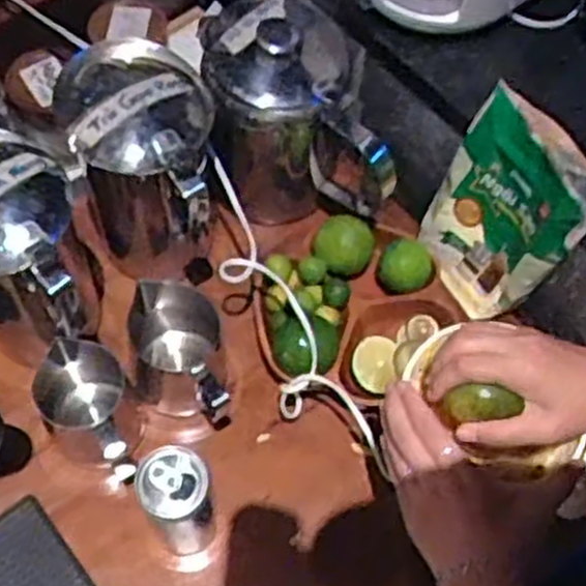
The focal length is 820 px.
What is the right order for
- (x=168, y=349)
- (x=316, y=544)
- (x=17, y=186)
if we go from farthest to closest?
(x=168, y=349) > (x=316, y=544) > (x=17, y=186)

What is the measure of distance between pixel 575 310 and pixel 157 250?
1.310 ft

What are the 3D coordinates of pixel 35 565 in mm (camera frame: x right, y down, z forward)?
(-218, 231, 671)

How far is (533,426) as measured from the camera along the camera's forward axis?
0.574 metres

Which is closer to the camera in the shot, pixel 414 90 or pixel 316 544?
pixel 316 544

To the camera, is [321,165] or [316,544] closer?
[316,544]

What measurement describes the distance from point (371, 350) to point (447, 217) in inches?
6.01

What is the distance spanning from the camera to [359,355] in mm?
744

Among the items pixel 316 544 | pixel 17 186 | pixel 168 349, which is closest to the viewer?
pixel 17 186

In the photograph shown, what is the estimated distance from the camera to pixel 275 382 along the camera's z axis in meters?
0.756

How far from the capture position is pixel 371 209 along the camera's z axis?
80.9 cm

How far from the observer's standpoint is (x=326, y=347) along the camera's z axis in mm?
727

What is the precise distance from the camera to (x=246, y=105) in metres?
0.701

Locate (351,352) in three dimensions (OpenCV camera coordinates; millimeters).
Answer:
(53, 54, 744)

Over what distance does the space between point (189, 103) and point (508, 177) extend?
27.9 cm

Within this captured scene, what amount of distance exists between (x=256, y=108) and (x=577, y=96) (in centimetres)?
34.2

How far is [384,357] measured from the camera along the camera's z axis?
746 mm

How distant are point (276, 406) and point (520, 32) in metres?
0.418

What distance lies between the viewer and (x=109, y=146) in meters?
0.628

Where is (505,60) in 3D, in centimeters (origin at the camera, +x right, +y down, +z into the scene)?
(20.1, -22.0, 79.7)

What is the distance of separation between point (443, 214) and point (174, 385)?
1.015ft

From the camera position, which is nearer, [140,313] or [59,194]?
[59,194]

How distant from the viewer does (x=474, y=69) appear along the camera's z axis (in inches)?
31.04
